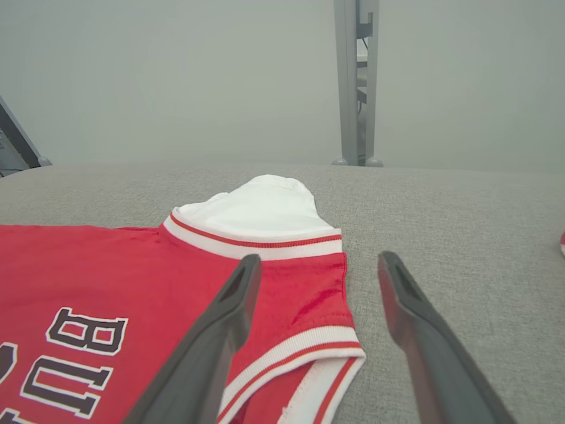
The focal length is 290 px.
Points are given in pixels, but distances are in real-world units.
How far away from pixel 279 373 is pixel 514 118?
57.4 centimetres

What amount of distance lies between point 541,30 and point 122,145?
0.953m

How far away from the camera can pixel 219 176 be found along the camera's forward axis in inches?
14.48

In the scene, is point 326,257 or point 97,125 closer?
point 326,257

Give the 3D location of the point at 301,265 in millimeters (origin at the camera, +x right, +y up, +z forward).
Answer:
(13, -37, 198)

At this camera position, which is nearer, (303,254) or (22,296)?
(303,254)

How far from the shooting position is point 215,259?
0.217 meters

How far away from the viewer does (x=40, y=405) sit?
16.8 centimetres

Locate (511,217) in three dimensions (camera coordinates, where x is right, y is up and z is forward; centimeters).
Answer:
(19.5, -0.4, 22.5)

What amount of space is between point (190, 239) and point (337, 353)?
13.6 centimetres

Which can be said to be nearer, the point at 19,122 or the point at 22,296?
the point at 22,296

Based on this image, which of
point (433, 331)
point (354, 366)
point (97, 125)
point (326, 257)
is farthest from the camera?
point (97, 125)

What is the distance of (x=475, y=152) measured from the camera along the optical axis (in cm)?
52.1

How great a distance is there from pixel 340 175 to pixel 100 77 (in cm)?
68.8

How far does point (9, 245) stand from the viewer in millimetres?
304

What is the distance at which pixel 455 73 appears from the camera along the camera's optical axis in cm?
45.8

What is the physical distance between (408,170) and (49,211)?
16.86 inches

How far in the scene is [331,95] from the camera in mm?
558

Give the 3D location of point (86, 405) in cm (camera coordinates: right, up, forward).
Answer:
(-10.6, -10.5, 16.3)

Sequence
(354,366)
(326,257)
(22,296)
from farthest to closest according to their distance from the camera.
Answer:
(22,296)
(326,257)
(354,366)

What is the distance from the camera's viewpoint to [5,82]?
2.722 ft

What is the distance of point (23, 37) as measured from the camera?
0.713 m

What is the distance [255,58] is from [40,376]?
55.6 centimetres
